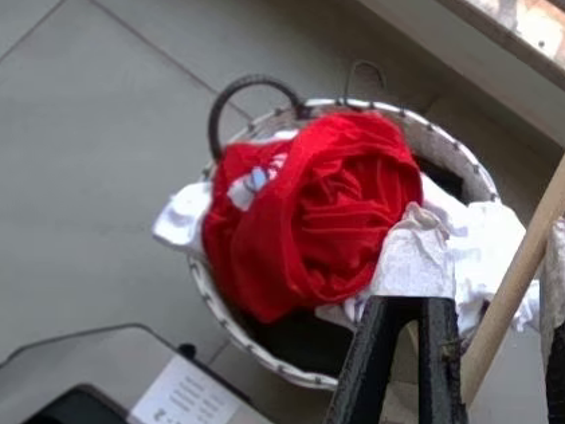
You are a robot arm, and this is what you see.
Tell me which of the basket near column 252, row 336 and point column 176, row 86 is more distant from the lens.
Point column 176, row 86.
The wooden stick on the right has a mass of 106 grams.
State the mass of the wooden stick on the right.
The wooden stick has a mass of 106 grams.
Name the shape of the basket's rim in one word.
Round
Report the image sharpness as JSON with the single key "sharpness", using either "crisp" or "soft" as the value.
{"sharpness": "soft"}
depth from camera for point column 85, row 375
About 108.6cm.
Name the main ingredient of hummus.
Chickpeas
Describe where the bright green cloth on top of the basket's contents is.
The cloth on top of the basket's contents is red, not green.
